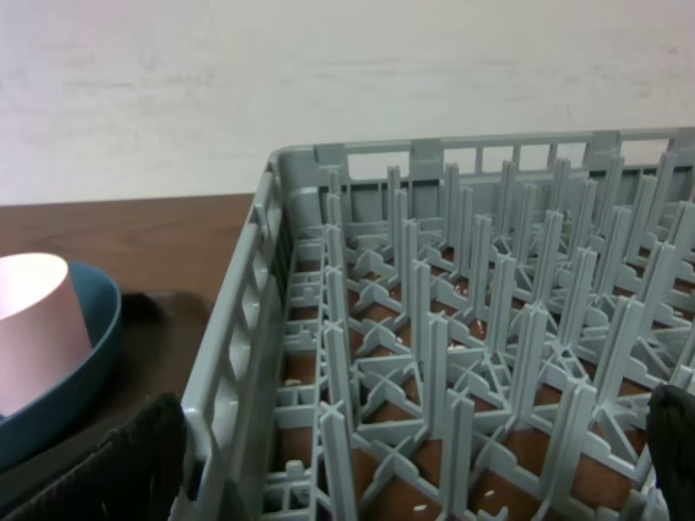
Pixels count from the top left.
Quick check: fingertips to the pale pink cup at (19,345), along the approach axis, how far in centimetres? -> 14.0 centimeters
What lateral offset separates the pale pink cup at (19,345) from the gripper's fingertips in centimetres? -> 21.4 centimeters left
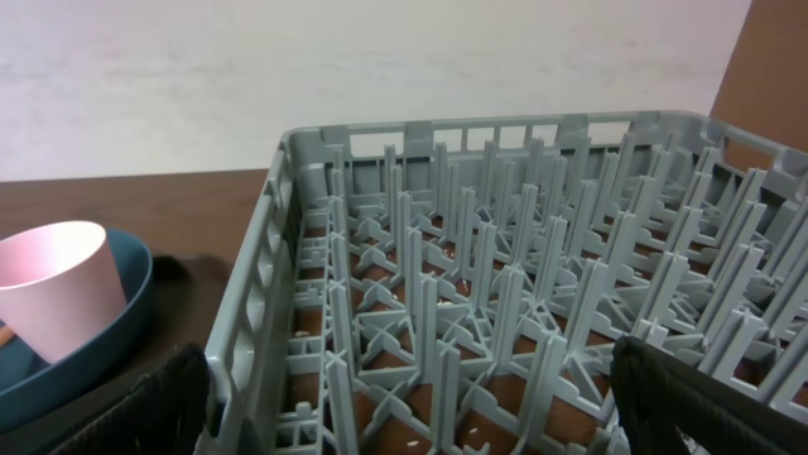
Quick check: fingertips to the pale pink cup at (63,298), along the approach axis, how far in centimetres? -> 14.0 centimeters
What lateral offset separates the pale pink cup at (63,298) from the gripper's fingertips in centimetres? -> 21.3 centimeters left
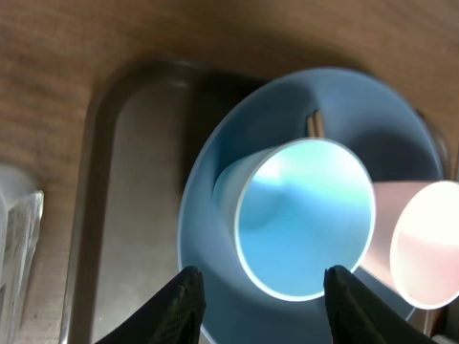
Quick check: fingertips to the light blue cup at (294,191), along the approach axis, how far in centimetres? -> 12.3 centimeters
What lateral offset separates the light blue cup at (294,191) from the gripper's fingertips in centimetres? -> 2.4 centimeters right
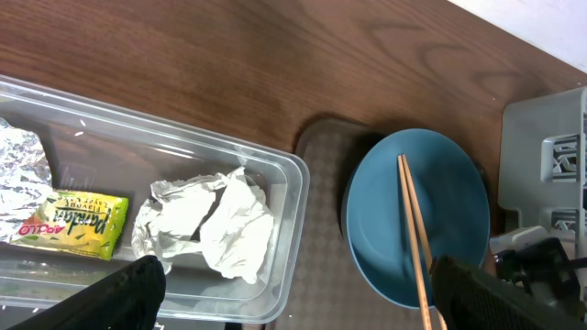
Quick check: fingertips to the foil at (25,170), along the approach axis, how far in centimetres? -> 15.0 centimeters
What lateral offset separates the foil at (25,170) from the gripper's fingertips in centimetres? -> 22.8 centimeters left
